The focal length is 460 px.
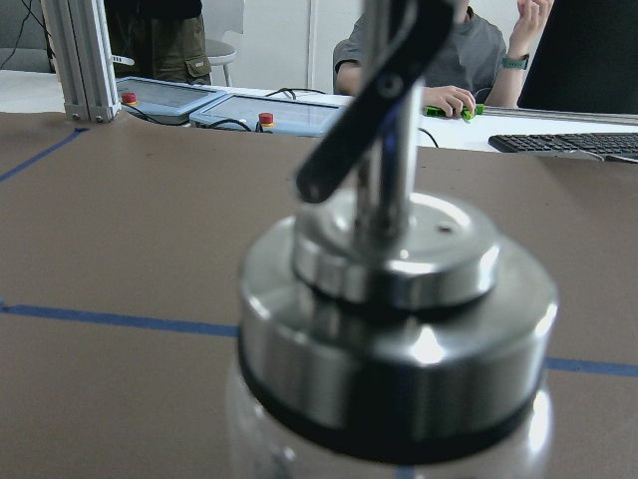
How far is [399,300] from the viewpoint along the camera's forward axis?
0.453 ft

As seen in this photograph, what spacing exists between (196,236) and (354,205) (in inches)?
10.60

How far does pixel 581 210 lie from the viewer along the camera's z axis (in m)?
0.493

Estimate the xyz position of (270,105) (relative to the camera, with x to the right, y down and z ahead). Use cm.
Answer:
(-11.1, -29.8, 103.6)

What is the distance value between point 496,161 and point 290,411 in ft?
1.784

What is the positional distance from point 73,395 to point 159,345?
5.4 centimetres

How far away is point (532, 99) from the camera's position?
2.318 feet

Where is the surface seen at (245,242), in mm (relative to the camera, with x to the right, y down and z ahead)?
(-64, 4, 396)

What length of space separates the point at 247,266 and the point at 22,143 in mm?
536

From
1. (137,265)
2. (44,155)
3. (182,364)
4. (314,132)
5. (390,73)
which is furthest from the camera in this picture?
(314,132)

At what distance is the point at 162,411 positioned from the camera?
0.245 meters

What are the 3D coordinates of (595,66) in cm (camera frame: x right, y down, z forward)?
(41.1, -25.6, 68.5)

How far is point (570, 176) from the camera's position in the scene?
57.7cm

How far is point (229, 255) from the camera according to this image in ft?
1.240

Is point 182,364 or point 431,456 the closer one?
point 431,456

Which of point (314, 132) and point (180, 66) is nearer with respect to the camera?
point (314, 132)

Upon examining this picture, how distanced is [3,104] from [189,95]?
16.64 inches

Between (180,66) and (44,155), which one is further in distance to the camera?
(180,66)

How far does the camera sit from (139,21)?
151.3 cm

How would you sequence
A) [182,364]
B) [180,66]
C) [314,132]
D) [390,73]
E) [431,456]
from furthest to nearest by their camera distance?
[180,66] → [314,132] → [182,364] → [431,456] → [390,73]

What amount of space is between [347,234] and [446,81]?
133.4 centimetres

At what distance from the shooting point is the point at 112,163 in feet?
1.731

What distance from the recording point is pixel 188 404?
0.820ft
